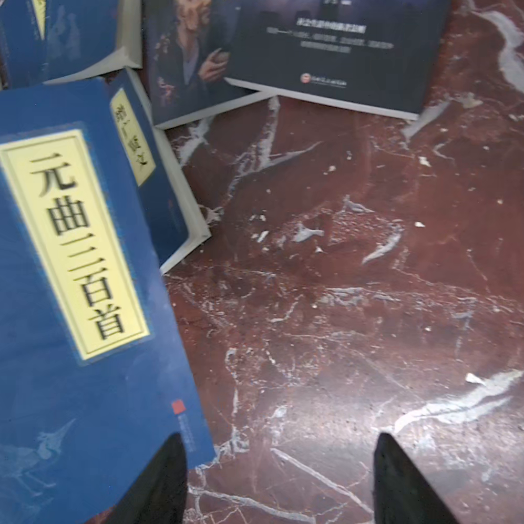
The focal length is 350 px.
Prompt: from the fingertips, is the dark portrait book located at column 346, row 3 under 43 centimetres away
Response: Yes

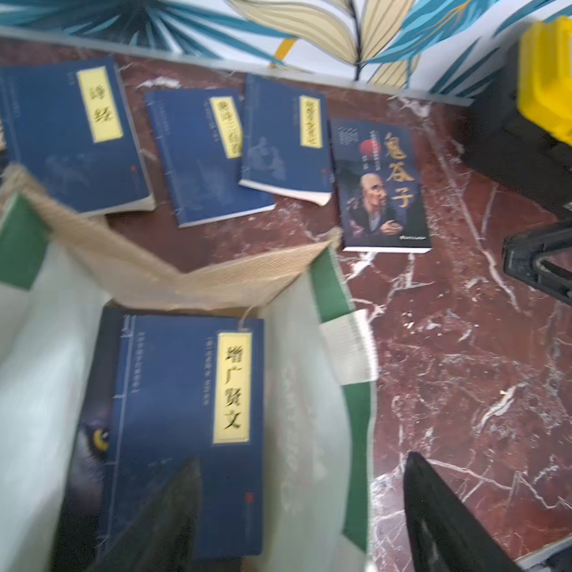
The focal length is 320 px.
Prompt: from the fingertips, is the canvas bag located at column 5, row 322 under 7.6 centimetres away
Response: No

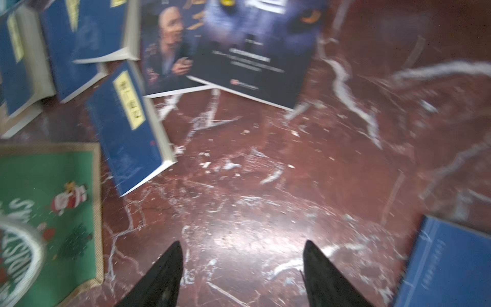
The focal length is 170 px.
Prompt: from the fingertips, is the dark portrait book located at column 258, row 39 under 50 centimetres away
Response: Yes

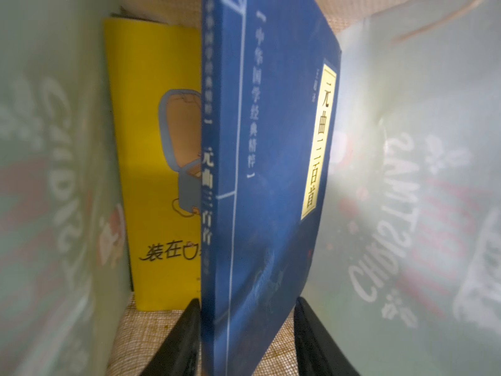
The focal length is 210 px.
Prompt: from the fingertips, is the blue book located at column 270, row 43 under 4 centimetres away
Response: No

